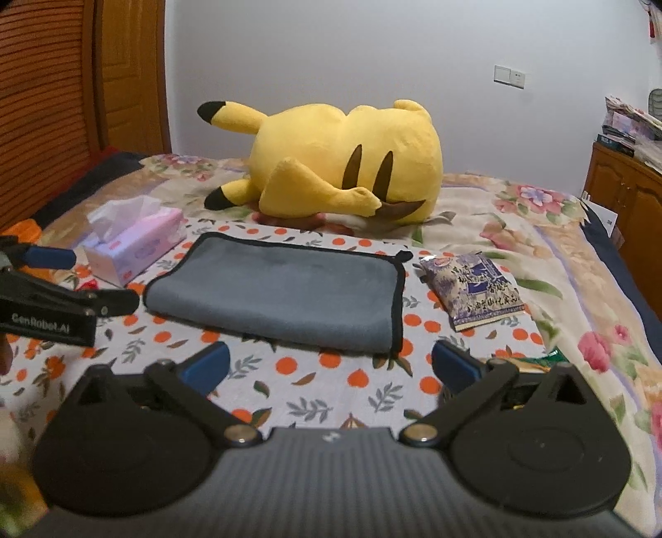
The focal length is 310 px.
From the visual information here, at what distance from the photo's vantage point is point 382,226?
0.59 m

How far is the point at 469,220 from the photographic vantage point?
617 millimetres

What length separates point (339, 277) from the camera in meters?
0.39

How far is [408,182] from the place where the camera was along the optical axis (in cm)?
51.1

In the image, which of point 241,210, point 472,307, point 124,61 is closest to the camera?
point 472,307

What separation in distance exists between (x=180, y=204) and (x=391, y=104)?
119.9 cm

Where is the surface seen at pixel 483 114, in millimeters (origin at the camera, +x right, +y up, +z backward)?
(775, 810, -1284)

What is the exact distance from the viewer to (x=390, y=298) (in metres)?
0.36

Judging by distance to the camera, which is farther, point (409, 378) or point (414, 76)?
point (414, 76)

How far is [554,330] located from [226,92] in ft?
6.12

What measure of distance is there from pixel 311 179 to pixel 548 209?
2.204 feet

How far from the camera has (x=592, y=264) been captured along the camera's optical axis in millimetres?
495

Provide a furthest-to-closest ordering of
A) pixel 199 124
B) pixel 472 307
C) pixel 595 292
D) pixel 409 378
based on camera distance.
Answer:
pixel 199 124, pixel 595 292, pixel 472 307, pixel 409 378

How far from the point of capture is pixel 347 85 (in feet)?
4.49

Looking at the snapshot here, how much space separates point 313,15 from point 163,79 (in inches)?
39.78

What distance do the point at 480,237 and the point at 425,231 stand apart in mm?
118

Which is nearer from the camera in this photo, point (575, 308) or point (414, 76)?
point (575, 308)

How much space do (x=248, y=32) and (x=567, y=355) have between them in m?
1.89

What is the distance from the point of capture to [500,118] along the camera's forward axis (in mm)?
1265

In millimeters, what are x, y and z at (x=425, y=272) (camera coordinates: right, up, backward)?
(134, 1, -426)

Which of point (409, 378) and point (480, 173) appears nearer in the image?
point (409, 378)

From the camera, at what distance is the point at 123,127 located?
4.155ft

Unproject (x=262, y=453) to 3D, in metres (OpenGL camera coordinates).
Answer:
(-0.013, -0.034, -0.050)
